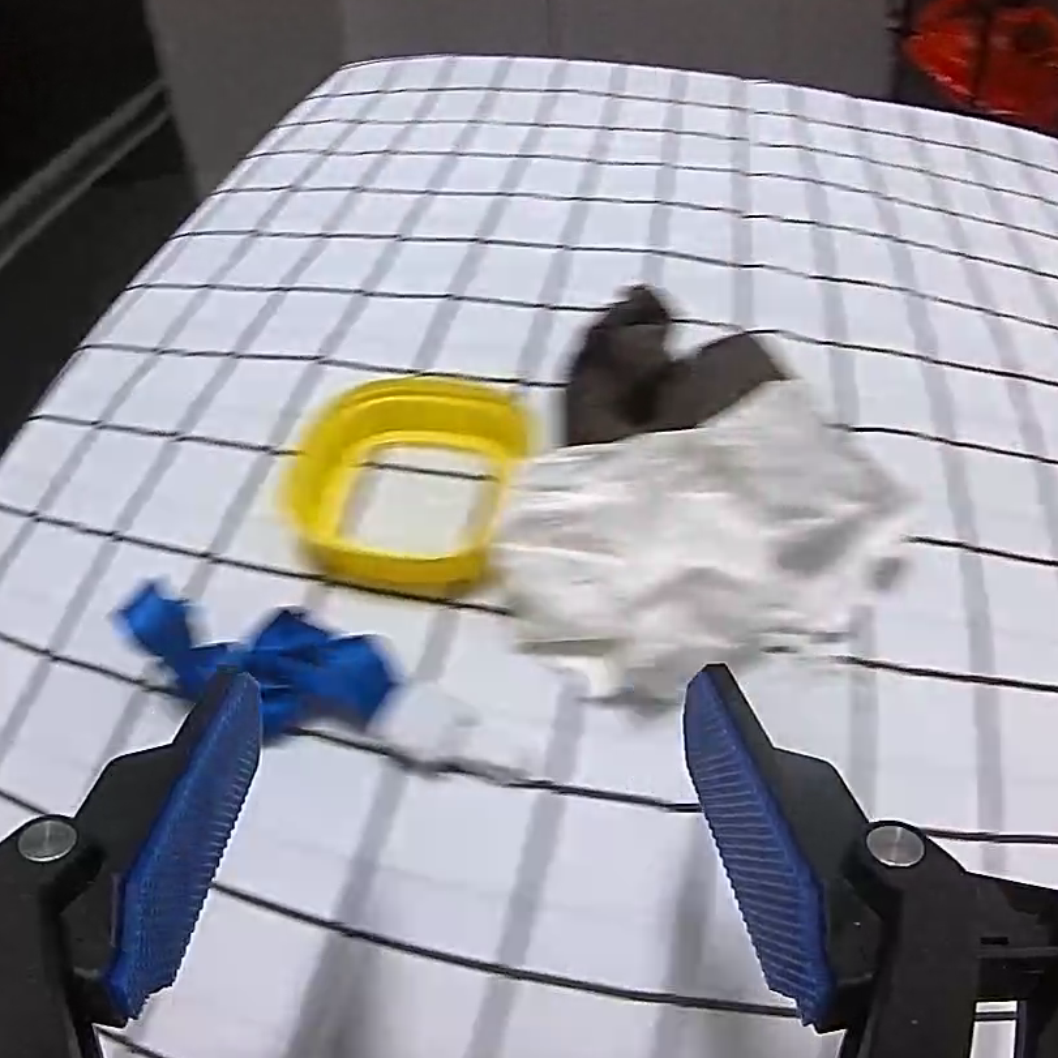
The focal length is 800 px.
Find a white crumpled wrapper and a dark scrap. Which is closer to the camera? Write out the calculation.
White crumpled wrapper: at (703, 534), depth: about 19.0 cm
Dark scrap: at (650, 364), depth: about 22.5 cm
Depths: 19.0 < 22.5
Answer: white crumpled wrapper
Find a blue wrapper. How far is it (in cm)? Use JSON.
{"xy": [273, 658], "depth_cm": 20.5}
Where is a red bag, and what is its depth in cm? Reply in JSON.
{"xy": [997, 58], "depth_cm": 63.5}
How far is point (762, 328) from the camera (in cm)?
29.7
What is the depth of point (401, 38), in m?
1.166
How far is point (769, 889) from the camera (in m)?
0.078
